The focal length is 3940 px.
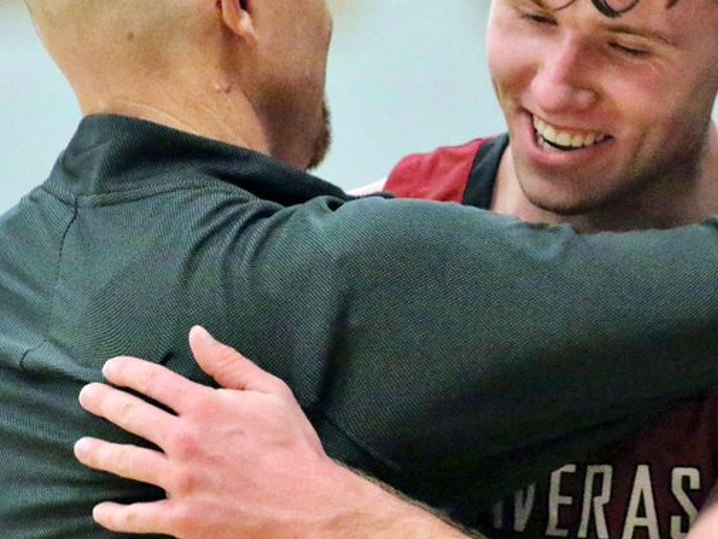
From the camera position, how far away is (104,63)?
208 inches

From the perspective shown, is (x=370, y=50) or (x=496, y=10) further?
(x=370, y=50)

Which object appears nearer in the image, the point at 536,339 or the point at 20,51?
the point at 536,339

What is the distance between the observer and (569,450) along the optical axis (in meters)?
5.13

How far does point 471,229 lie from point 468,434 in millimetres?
259

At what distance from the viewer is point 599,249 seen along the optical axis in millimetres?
4898

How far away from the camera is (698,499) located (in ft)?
18.1

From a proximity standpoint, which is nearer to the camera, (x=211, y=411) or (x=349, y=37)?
(x=211, y=411)

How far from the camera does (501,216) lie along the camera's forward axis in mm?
4950

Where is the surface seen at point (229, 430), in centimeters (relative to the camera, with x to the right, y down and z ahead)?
(-16, 19, 478)

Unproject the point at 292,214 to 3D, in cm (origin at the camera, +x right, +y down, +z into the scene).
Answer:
(-8, -7, 491)

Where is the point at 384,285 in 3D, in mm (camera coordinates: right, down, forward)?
(31, 19, 4785)

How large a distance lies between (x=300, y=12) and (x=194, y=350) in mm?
735

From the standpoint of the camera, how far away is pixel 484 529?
5637 mm

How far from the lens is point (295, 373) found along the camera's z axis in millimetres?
4904

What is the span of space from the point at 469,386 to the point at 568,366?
12 cm

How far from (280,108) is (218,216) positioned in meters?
0.53

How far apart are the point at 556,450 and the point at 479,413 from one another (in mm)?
299

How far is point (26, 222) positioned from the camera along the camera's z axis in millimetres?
5248

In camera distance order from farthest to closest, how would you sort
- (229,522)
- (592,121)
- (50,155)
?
(50,155) > (592,121) > (229,522)

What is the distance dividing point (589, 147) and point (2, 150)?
973cm

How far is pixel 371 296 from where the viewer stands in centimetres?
479

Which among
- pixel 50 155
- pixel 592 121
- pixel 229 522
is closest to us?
pixel 229 522
